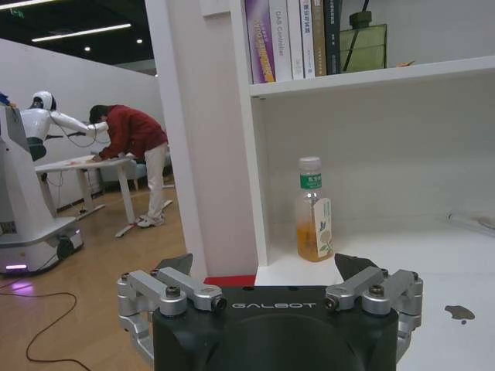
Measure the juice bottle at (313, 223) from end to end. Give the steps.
Physical size ≈ 20.4 cm
Edge pixels: (310, 157), (315, 261)
Size in the image = √((315 - 310)² + (261 - 157)²) = 104 px
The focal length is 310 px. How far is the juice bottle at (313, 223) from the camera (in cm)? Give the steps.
Depth = focal length · physical size / size in the image = 310 · 20.4 / 104 = 60.8 cm
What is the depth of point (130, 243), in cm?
280.8
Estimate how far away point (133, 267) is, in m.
2.33
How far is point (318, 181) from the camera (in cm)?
57.7
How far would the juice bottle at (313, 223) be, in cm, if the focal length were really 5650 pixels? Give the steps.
Depth = focal length · physical size / size in the image = 5650 · 20.4 / 104 = 1108.3 cm
